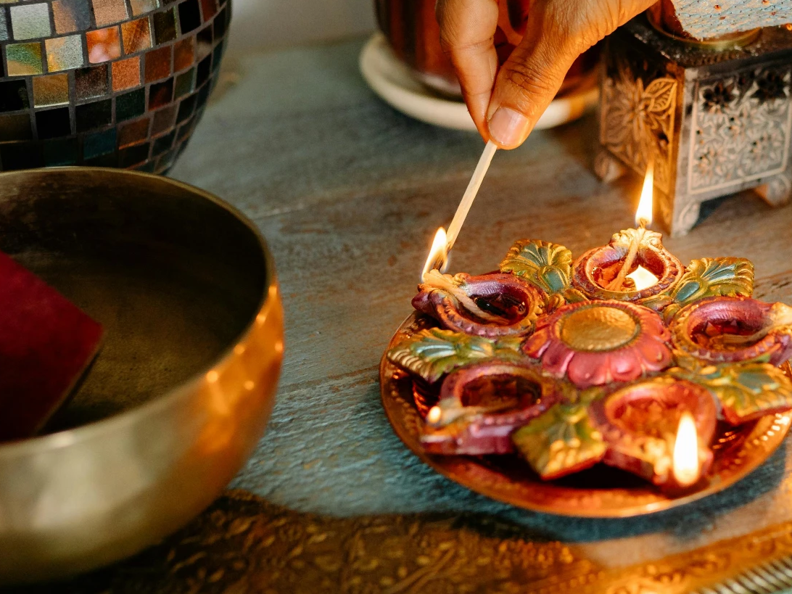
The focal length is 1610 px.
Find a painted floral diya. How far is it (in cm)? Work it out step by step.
Location: (595, 376)
Edges: (381, 380), (786, 369)
Apparent span = sqrt((786 - 381)^2 + (380 - 369)^2) = 405 px
True span: about 17.5 cm
Distance from the camera = focal length * true span / apparent span = 1610 * 17.5 / 405 = 69.6 cm
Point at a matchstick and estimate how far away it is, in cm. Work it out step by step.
Location: (469, 199)
Edges: (445, 260), (493, 143)
Apparent span = sqrt((493 - 445)^2 + (260 - 143)^2) = 126 px
True span: about 6.2 cm
Distance from the camera = focal length * true span / apparent span = 1610 * 6.2 / 126 = 79.2 cm
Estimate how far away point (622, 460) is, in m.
0.660
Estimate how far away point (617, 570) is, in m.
0.656
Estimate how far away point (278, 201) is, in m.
0.886
